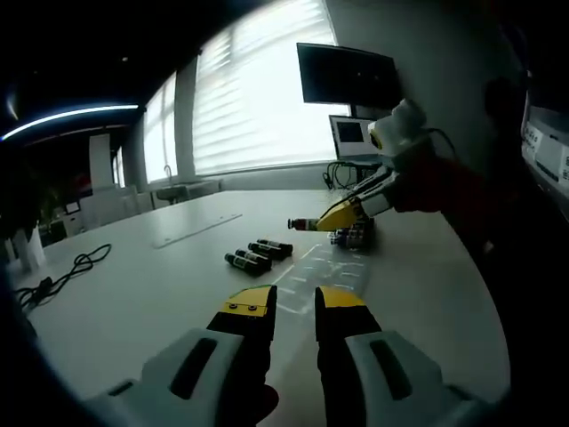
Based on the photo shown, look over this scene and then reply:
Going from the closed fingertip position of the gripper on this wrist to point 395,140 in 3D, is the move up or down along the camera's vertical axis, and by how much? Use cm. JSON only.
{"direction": "up", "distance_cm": 13.6}

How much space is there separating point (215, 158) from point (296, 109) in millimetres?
1105

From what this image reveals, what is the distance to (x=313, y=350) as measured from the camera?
136 mm

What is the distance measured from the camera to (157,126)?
2577 mm

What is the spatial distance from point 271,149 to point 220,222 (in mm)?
1132

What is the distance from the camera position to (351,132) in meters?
0.956

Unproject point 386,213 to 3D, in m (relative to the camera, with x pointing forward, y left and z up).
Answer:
(0.458, -0.257, 0.000)

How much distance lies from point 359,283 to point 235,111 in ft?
6.304

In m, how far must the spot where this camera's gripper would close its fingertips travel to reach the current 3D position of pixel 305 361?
0.077

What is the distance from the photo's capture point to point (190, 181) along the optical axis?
2331 millimetres

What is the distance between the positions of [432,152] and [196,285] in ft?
1.305

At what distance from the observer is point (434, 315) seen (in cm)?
13.0

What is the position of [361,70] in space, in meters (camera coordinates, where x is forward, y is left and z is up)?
(0.844, -0.435, 0.876)

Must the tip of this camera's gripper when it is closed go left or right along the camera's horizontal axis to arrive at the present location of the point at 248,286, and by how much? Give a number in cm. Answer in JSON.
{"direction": "left", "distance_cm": 5.8}

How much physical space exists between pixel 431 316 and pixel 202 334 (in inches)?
8.00

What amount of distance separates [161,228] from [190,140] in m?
2.025

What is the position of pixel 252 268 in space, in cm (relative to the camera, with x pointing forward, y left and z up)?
(27.8, 5.7, -8.3)

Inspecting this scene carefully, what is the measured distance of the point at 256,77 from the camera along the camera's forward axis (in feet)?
4.627

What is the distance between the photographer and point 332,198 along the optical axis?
0.708 metres

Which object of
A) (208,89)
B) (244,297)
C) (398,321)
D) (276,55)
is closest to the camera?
(244,297)

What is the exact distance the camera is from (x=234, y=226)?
0.573m

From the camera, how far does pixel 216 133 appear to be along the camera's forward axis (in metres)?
1.850

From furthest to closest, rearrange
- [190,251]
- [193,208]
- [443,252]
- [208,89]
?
[208,89]
[193,208]
[190,251]
[443,252]

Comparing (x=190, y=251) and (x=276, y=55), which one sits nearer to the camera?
(x=190, y=251)

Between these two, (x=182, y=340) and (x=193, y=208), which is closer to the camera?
(x=182, y=340)

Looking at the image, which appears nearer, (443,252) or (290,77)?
(443,252)

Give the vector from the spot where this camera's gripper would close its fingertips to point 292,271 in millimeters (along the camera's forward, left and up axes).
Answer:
(152, -5, -37)
